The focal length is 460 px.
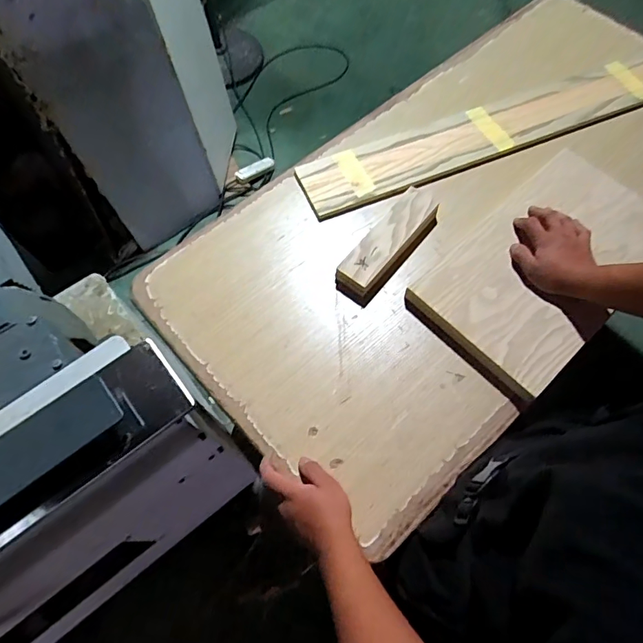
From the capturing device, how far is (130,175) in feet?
5.395

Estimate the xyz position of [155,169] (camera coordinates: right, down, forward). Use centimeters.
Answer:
(-59.7, -54.8, 168.1)

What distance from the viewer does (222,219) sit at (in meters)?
0.837

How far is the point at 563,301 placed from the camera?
0.684 meters

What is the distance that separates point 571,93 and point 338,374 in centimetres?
74.5

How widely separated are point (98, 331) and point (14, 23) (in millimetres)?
756

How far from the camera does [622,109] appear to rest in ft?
2.912

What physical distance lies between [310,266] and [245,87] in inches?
74.36

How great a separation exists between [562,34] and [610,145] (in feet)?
1.157

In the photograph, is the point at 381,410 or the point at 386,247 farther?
the point at 386,247

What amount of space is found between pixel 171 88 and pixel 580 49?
1.170 metres

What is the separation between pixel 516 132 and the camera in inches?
34.24

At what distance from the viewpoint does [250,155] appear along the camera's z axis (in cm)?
209.6

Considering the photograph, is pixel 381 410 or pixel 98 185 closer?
pixel 381 410

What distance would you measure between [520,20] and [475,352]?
32.31 inches

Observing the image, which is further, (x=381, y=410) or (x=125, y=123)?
(x=125, y=123)

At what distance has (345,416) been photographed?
2.225 feet

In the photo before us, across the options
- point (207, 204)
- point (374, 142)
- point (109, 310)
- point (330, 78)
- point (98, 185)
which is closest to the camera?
point (374, 142)

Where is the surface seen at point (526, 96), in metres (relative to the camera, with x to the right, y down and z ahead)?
(0.416, -0.457, 0.918)

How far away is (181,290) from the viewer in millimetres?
765

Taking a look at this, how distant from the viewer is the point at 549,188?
79.3cm

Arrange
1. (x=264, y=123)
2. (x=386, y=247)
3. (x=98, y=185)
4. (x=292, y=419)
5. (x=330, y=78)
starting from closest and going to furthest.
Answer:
(x=292, y=419)
(x=386, y=247)
(x=98, y=185)
(x=264, y=123)
(x=330, y=78)

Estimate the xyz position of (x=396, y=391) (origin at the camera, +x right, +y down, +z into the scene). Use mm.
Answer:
(114, 107, 691)
